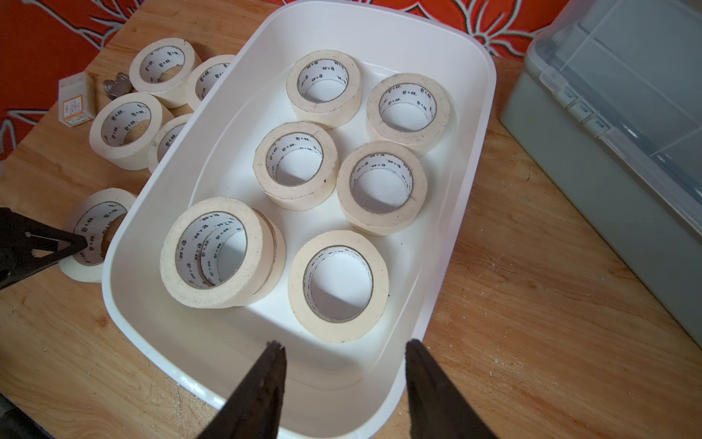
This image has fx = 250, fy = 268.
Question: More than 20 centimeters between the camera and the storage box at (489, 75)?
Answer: Yes

